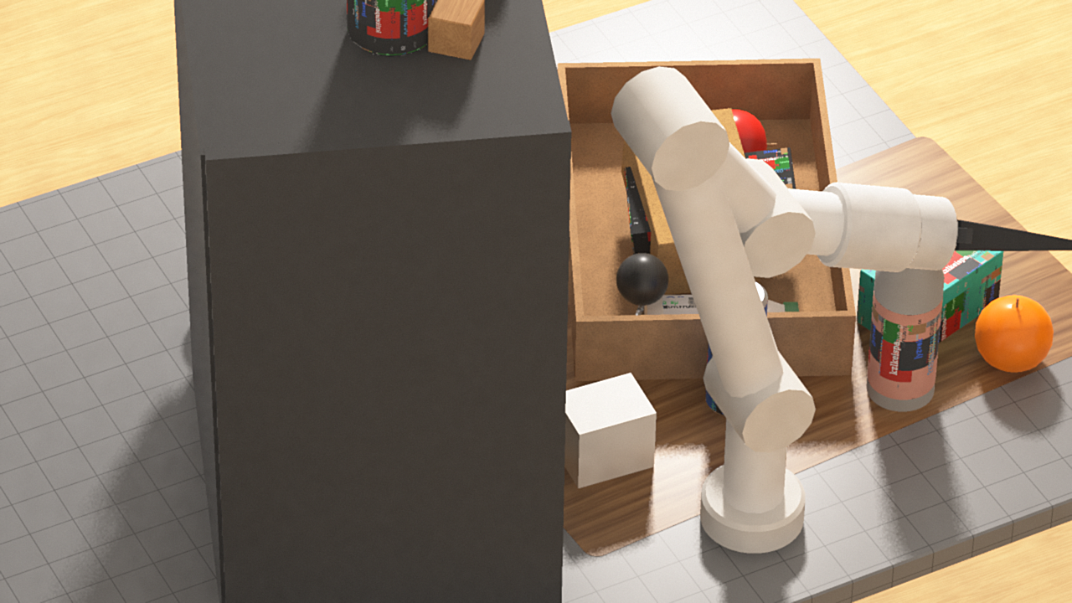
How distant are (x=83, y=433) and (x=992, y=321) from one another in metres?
0.851

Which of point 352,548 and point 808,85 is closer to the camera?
point 352,548

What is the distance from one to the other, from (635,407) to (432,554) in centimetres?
27.6

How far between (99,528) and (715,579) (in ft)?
1.835

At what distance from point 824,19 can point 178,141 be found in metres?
0.825

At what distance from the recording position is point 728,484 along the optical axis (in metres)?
4.288

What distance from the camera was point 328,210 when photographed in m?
3.898

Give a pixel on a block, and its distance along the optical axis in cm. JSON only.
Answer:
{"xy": [456, 28], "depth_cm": 392.5}

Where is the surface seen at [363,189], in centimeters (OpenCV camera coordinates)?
(-14.0, -9.1, 388.8)

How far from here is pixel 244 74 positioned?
12.885 ft

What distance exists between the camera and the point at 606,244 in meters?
4.612

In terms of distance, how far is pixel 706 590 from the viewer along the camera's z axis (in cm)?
426.9

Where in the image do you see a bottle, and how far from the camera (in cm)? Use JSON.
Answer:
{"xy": [904, 337], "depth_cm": 438.3}

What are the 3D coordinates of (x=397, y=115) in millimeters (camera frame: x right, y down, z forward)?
(-113, -152, 3891)

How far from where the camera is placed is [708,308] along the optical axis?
410.9cm

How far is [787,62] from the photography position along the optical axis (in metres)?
4.708

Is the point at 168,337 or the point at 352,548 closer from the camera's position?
the point at 352,548

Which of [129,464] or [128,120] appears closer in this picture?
[129,464]

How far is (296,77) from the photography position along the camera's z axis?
3.926m
